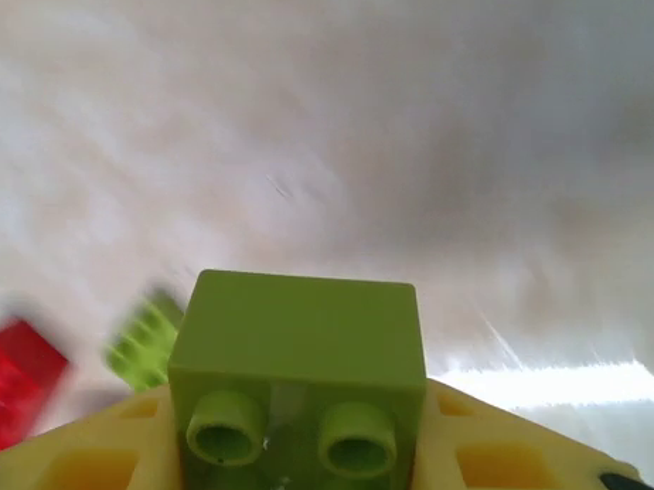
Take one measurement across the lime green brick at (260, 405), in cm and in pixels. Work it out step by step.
True size ≈ 3.2 cm
Edges: (173, 399), (419, 416)
Apparent size = sqrt((419 - 173)^2 + (416 - 399)^2) = 247 px
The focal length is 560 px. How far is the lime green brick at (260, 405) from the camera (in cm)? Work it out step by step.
Depth = focal length * true size / apparent size = 560 * 3.2 / 247 = 7.3 cm
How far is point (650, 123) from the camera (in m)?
0.138
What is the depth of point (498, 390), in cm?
16.1
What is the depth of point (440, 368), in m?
0.166
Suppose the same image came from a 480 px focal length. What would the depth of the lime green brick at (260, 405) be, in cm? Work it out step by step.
Depth = focal length * true size / apparent size = 480 * 3.2 / 247 = 6.2 cm
